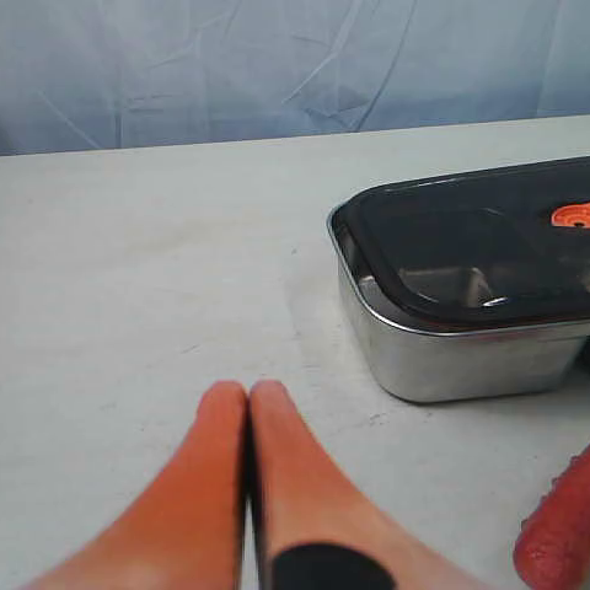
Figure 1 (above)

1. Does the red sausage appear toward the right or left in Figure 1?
right
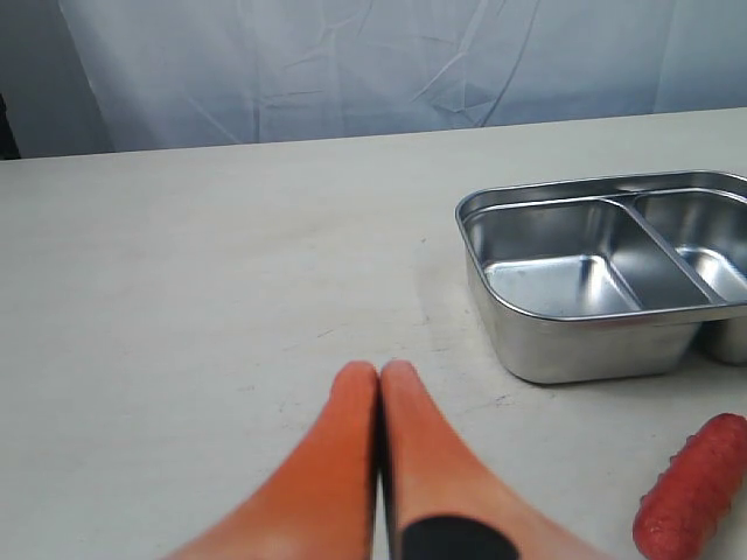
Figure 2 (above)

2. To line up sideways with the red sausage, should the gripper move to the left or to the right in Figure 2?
right
